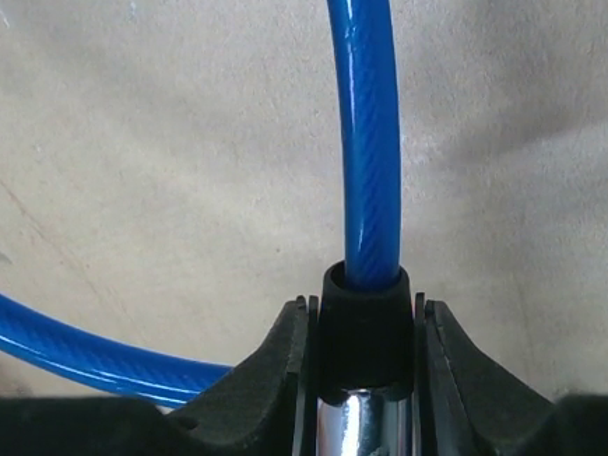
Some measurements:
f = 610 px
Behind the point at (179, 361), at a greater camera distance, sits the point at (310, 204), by 1.9 inches.
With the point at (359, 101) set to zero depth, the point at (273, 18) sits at 2.2 inches.
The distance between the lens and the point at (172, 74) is 7.9 inches.
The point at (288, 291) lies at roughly 9.7 inches from the camera.
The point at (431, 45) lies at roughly 6.1 inches from the camera.
